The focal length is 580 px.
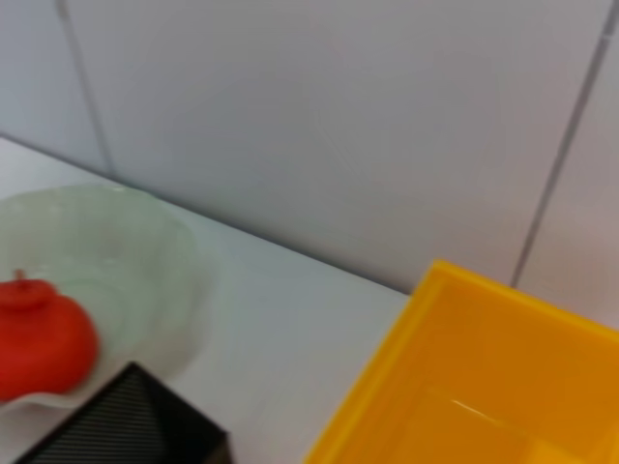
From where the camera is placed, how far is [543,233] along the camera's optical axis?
1.279 feet

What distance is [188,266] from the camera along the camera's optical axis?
470 mm

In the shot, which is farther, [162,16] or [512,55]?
[162,16]

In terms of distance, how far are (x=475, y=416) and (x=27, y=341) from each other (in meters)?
0.304

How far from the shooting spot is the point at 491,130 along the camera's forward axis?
0.358m

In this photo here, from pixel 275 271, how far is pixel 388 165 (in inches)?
5.76

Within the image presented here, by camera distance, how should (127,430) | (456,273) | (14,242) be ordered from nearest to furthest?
(127,430), (456,273), (14,242)

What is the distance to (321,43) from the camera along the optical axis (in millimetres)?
375

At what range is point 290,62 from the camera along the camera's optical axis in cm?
39.4

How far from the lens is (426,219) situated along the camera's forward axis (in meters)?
0.429

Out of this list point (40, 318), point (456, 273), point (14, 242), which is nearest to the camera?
point (456, 273)

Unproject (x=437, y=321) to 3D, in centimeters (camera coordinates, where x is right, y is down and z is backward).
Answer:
(7.7, 5.6, -37.2)

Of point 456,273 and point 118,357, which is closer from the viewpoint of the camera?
point 456,273

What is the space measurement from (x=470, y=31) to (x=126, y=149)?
1.136ft

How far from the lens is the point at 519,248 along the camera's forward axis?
1.336 feet

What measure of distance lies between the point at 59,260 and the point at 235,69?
225mm

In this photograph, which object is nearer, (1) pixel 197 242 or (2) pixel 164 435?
(2) pixel 164 435

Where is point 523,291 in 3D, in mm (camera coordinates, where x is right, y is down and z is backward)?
(152, 43, -431)

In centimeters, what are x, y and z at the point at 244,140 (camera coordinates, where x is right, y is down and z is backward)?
(-5.7, -7.4, -46.5)

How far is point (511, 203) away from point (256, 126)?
194mm

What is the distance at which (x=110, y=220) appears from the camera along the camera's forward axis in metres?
0.508

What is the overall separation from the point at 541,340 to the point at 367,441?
0.393ft

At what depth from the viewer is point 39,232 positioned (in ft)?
1.608
